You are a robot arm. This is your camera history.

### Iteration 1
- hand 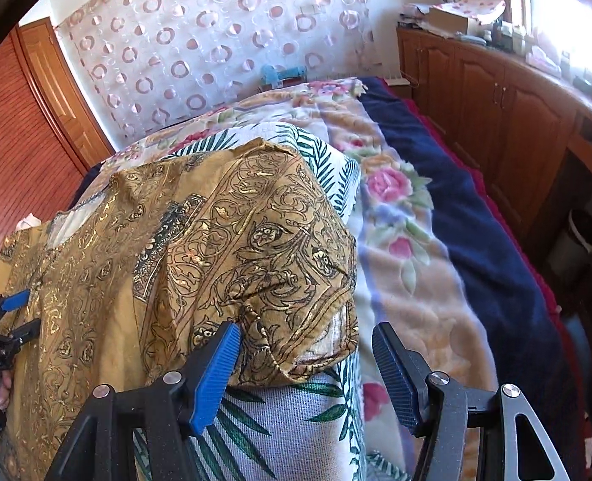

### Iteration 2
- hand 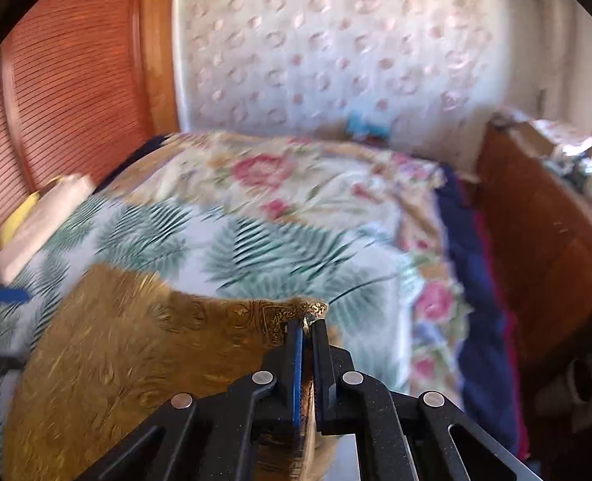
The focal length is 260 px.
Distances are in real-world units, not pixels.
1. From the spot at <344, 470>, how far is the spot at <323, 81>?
~190.5 cm
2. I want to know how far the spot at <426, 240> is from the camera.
~74.8 cm
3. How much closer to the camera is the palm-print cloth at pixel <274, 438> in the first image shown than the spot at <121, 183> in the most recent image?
78.1 cm
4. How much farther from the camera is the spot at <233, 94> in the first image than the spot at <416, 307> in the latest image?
111.5 cm
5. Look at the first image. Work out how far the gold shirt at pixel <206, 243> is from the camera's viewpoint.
~18.2 cm
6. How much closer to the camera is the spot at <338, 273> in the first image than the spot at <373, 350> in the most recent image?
7.0 cm
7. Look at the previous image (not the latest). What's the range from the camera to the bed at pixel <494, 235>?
~38.8 cm
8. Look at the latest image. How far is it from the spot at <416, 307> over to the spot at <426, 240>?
~27.7 cm
